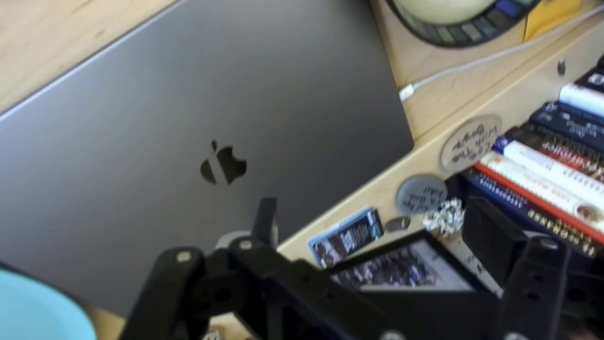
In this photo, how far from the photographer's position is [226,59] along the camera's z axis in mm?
251

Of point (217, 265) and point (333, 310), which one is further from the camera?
point (217, 265)

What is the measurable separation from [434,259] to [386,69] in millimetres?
246

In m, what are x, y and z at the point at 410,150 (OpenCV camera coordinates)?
(0.116, -0.022, 0.380)

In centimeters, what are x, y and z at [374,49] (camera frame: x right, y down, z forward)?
(6.0, -10.4, 29.6)

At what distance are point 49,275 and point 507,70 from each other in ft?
1.614

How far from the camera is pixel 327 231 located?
15.42 inches

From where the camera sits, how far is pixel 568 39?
401 millimetres

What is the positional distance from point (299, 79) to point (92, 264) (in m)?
0.236

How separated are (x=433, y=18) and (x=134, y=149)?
274 mm

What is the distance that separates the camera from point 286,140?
0.307 meters

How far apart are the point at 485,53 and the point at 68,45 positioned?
36.9cm

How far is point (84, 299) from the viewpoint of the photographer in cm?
31.2

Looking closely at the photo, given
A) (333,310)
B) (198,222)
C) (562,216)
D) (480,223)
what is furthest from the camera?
(562,216)

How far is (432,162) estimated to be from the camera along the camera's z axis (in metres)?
0.405

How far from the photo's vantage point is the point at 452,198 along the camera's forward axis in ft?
1.510

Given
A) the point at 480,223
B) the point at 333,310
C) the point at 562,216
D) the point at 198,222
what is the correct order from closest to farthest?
the point at 333,310
the point at 480,223
the point at 198,222
the point at 562,216

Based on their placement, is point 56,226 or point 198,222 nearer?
point 56,226

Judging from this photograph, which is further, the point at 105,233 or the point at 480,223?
the point at 105,233

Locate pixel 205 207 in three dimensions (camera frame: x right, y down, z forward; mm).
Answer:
(-89, 33, 310)

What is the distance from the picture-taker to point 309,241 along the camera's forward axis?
38.6 cm

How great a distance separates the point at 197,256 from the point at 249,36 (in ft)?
0.615

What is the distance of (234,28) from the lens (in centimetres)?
24.2
